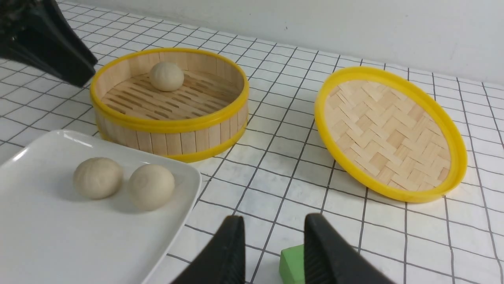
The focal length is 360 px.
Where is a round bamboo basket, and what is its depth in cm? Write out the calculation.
Position in the image: (173, 126)
Endpoints: (92, 102), (248, 107)
Size in pixels = sqrt((248 - 92)^2 + (107 - 102)^2) = 156 px
Physical size ≈ 20.4 cm
Depth = focal length * physical size / size in pixels = 360 * 20.4 / 156 = 47.1 cm
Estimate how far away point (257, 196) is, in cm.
43.7
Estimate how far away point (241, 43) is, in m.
0.79
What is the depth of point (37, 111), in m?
0.55
